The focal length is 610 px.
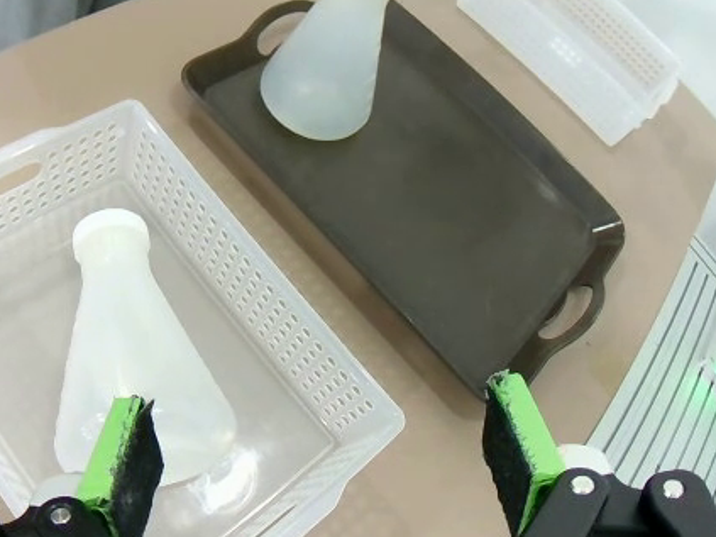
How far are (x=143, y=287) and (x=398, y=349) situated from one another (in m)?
0.203

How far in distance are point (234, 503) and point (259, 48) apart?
406 millimetres

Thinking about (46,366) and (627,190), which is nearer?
(46,366)

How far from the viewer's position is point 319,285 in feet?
1.547

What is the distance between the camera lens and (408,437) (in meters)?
0.441

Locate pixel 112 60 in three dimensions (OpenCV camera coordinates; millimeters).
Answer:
(-217, -185, 494)

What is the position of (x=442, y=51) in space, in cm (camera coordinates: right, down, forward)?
(9.4, -22.9, 62.3)

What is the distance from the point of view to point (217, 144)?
495mm

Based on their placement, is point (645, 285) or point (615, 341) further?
point (645, 285)

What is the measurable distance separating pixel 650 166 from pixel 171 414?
2.156 ft

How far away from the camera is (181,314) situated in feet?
1.377

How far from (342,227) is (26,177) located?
256mm

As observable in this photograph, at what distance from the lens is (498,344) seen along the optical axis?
1.654ft

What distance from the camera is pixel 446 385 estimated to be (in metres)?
0.473

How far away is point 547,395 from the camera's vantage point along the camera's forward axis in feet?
1.656

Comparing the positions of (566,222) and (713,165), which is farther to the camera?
(713,165)

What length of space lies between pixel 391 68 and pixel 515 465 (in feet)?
1.819

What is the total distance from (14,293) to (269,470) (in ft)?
0.700

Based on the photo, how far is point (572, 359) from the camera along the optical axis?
1.749 ft

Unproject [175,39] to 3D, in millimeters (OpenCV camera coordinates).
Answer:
(-169, -214, 530)

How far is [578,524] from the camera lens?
89 mm

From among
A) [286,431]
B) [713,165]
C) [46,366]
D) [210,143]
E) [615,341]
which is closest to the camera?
[46,366]

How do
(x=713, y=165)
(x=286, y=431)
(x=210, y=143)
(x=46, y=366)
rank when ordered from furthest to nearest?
(x=713, y=165), (x=210, y=143), (x=286, y=431), (x=46, y=366)
